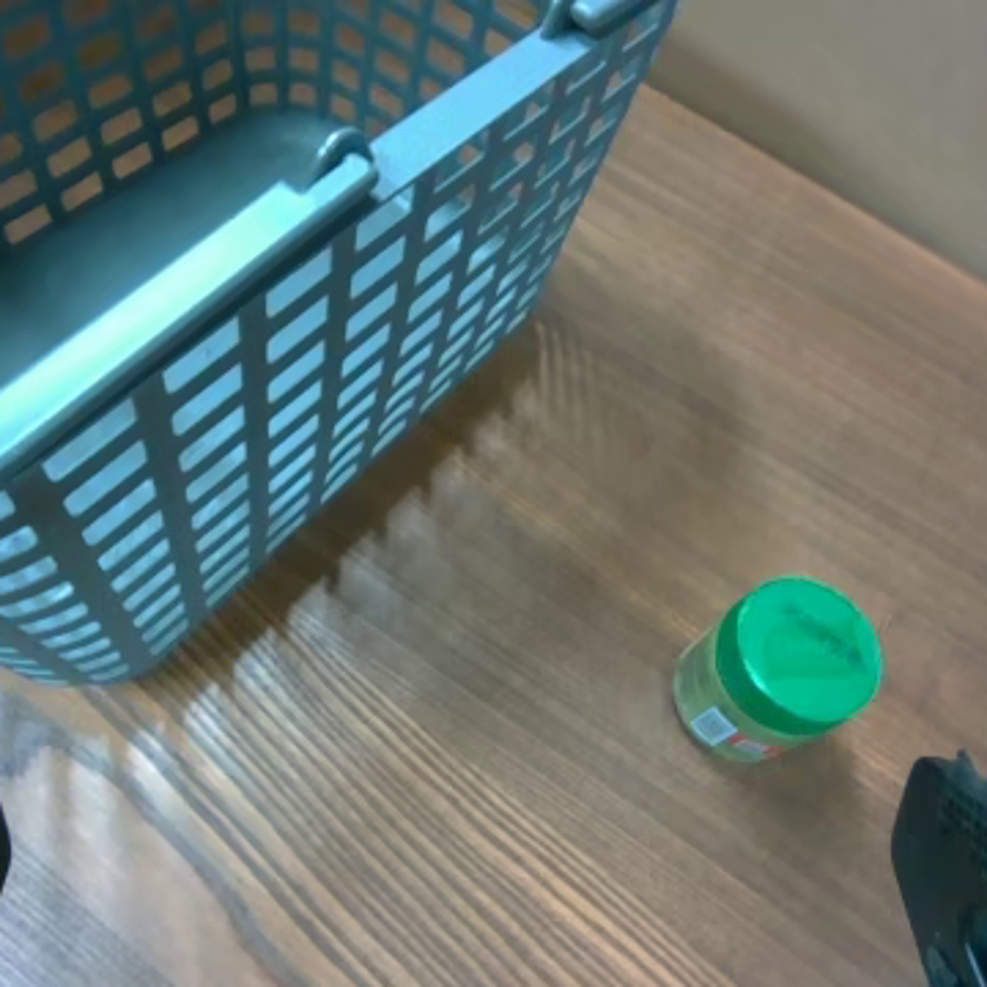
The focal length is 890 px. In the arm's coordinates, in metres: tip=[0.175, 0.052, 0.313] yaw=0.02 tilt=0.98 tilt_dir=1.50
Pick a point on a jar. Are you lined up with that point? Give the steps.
Jar: at (785, 667)
Spot straight below the gripper: (350, 948)
Error right in the image ≈ 0.174 m
Error up in the image ≈ 0.105 m
Image right, in the arm's axes = (cos(yaw), sin(yaw)) = (cos(0.02), sin(0.02)) = (1.000, 0.020)
Image up, in the arm's axes = (-sin(yaw), cos(yaw)) = (-0.020, 1.000)
Move = error right * image right + error up * image up = 0.174 * (1.000, 0.020) + 0.105 * (-0.020, 1.000) = (0.172, 0.108) m
Goal = tip + move = (0.175, 0.052) + (0.172, 0.108) = (0.347, 0.160) m
Distance to move = sqrt(0.172^2 + 0.108^2) = 0.203 m
Lined up (within 0.02 m)? 0.203 >= 0.02, so no
